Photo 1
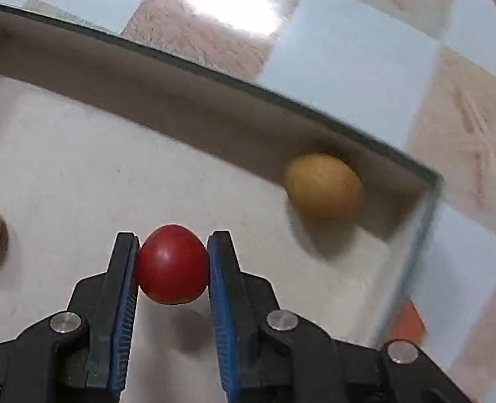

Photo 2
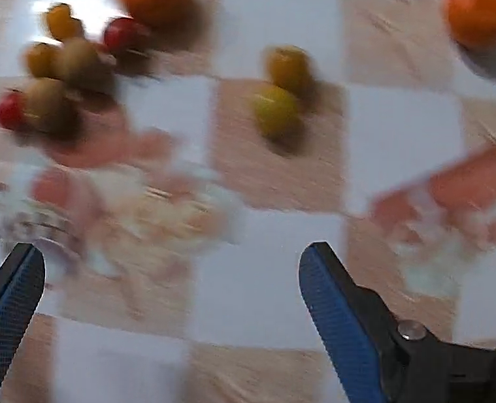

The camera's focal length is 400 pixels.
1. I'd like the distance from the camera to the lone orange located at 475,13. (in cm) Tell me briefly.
Approximately 16.8 cm.
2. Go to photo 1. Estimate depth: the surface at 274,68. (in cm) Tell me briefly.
The surface at 274,68 sits about 15.8 cm away.
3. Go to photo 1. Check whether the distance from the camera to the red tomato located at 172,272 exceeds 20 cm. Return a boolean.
false
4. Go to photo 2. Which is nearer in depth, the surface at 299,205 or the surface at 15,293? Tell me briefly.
Looks like the surface at 15,293.
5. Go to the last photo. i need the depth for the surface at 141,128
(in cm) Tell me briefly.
About 18.9 cm from the camera.
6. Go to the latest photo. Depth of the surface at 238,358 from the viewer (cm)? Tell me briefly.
Around 17.7 cm.
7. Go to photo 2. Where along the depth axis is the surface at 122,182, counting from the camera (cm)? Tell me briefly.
About 18.6 cm from the camera.
